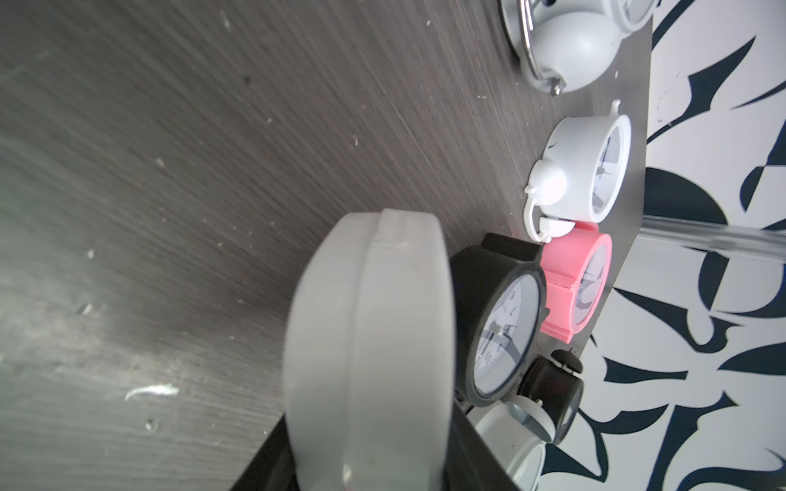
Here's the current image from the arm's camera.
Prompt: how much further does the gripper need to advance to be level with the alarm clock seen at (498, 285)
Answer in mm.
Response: 77

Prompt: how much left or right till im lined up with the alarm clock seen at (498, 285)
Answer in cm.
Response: 7.0 to the right

